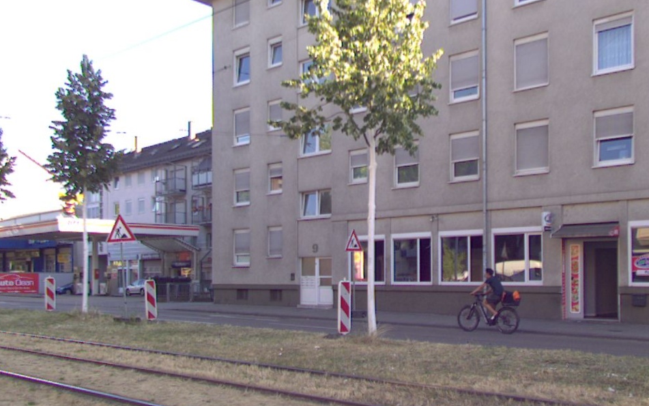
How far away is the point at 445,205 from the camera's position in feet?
77.7

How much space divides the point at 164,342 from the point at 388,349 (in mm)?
5280

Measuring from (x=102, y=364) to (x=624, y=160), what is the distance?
1563cm

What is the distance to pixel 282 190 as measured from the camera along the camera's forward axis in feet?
96.5

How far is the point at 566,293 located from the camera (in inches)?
812

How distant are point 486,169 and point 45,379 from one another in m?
16.6

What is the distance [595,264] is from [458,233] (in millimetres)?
4605

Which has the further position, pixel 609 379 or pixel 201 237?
pixel 201 237

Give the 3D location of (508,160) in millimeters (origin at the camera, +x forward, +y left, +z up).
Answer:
(22163, -6025, 1354)

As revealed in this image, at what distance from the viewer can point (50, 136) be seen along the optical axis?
64.1ft

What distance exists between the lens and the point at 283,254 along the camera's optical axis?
29.2m

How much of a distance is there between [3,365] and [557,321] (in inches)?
615

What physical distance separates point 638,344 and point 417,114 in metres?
7.79

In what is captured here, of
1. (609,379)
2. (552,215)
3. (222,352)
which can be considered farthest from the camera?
(552,215)

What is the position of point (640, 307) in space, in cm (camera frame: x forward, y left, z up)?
(1900, -909, -290)

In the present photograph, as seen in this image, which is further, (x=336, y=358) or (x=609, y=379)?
(x=336, y=358)

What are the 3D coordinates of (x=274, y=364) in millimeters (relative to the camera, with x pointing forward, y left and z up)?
(10665, 784, -2491)

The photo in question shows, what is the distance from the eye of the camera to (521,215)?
21.7 metres

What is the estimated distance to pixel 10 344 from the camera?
14553 mm

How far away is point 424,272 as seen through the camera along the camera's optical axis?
29519 mm

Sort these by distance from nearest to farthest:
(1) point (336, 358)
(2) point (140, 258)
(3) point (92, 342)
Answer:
1. (1) point (336, 358)
2. (3) point (92, 342)
3. (2) point (140, 258)

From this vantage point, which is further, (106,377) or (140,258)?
(140,258)

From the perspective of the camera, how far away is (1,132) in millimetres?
28527
